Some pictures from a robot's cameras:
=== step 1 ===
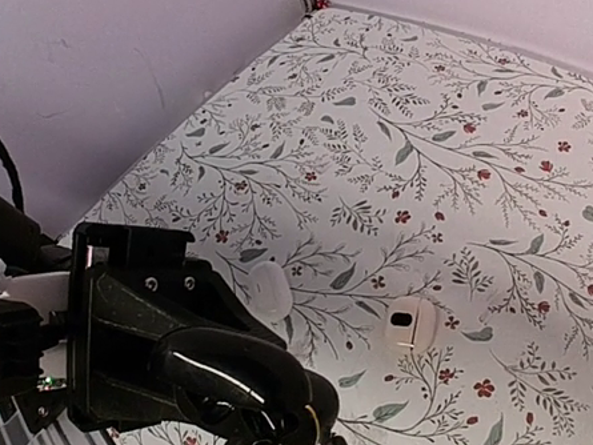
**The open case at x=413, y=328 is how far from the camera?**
37.4cm

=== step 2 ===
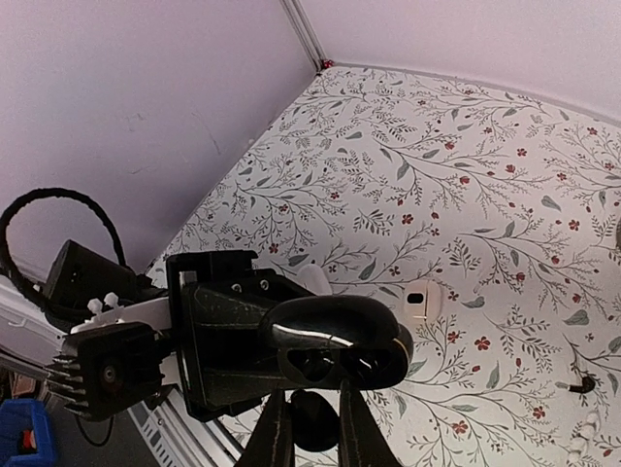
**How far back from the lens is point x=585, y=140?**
38.1cm

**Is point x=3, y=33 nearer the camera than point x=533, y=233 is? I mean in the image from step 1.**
no

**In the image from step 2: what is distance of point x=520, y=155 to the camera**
42.0cm

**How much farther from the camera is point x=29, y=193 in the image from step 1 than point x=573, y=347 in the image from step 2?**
34.6cm

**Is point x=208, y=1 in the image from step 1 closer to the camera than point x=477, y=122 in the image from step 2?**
no

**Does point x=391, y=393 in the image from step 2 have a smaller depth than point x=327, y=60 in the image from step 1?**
yes

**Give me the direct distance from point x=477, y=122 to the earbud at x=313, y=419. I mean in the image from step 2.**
54.1cm

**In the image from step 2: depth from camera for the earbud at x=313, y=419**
7.9cm

